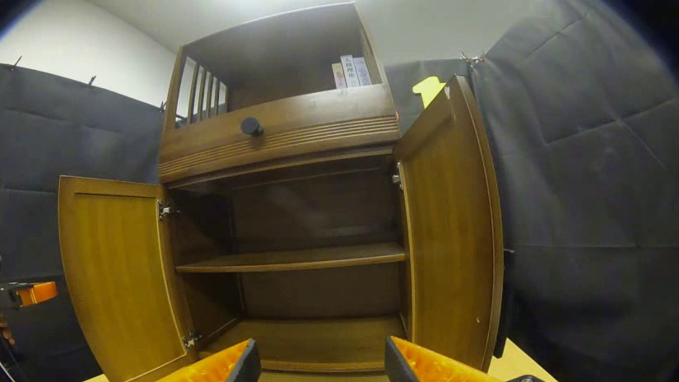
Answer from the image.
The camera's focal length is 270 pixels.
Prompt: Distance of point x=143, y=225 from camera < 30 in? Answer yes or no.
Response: Yes.

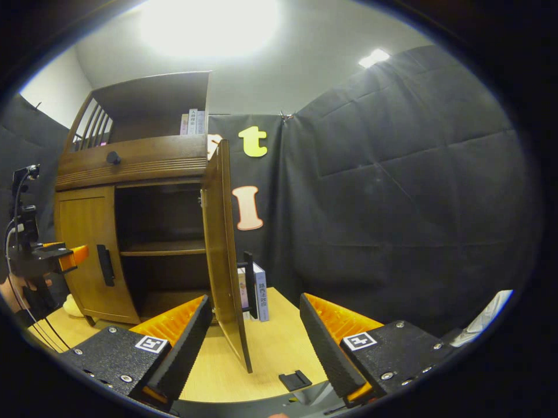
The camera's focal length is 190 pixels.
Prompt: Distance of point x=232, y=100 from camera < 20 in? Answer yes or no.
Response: No.

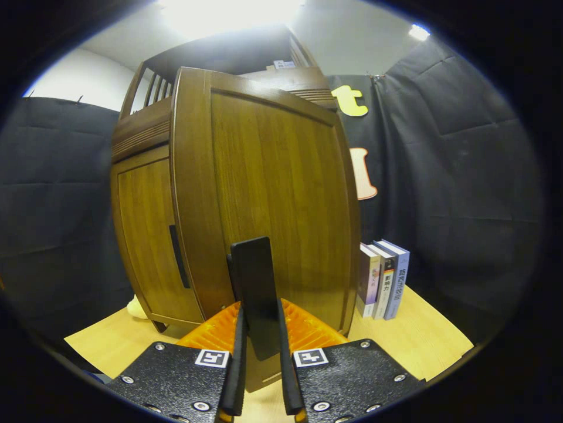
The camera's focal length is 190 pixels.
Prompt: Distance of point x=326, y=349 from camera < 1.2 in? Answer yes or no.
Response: No.

